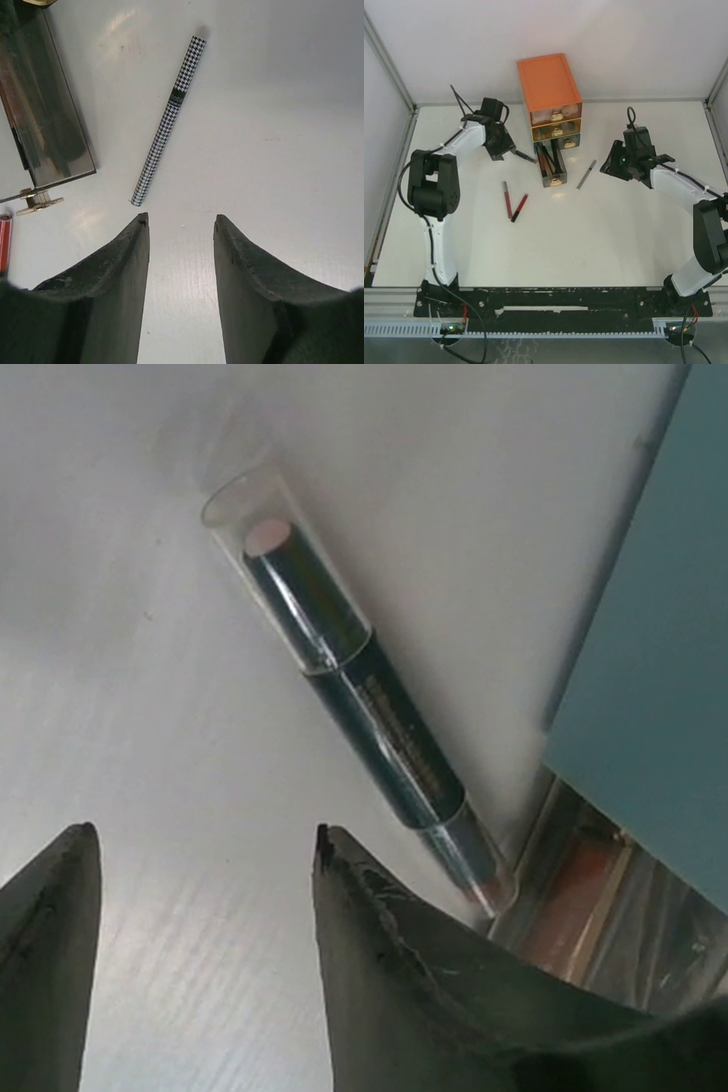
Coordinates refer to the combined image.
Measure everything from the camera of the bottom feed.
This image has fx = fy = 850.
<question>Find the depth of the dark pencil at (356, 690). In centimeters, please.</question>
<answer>17.6cm or so.</answer>
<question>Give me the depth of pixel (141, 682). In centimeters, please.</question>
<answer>Depth: 16.4cm.</answer>
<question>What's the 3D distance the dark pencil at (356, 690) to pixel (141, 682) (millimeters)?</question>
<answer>I'd say 43mm.</answer>
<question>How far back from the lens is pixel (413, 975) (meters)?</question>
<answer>Maybe 0.084m.</answer>
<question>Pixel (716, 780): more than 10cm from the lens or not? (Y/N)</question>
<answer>Y.</answer>
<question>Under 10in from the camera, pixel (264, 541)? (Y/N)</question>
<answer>Y.</answer>
